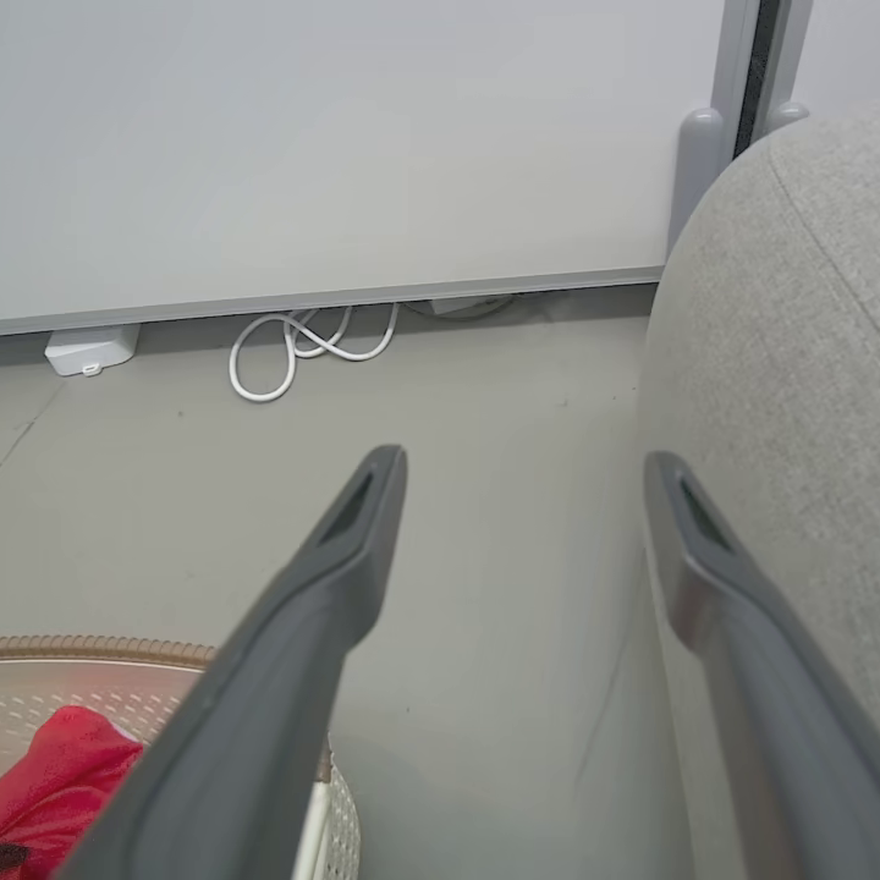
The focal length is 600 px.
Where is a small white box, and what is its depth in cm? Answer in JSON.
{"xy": [86, 350], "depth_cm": 70.1}
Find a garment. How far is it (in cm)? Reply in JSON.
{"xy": [37, 808], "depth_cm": 30.6}
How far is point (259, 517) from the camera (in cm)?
55.2
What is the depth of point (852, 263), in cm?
19.1
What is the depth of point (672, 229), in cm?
62.0
